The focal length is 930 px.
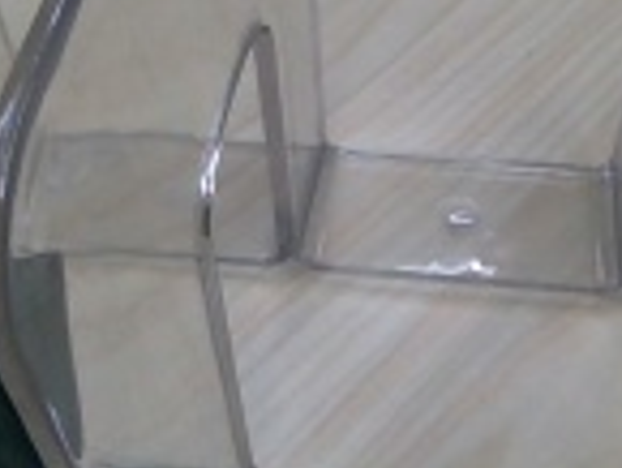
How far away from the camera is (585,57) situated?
27.5 cm

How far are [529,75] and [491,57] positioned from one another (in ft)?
0.04

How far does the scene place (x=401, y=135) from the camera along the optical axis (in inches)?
10.19

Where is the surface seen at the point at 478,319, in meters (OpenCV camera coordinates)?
(0.039, 0.020, 0.216)

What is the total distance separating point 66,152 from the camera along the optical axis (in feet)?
0.26

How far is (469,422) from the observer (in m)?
0.20

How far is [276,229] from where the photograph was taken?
0.749ft

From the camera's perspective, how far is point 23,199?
7.3cm

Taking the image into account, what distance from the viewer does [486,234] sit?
233 millimetres

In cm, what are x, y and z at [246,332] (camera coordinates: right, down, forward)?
(-1.4, 2.3, 21.8)

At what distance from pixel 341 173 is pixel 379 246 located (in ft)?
0.09

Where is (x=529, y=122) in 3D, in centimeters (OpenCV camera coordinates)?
(6.2, -3.1, 25.8)

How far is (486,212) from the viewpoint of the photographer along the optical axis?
0.779 feet

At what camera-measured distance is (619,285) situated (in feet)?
0.71
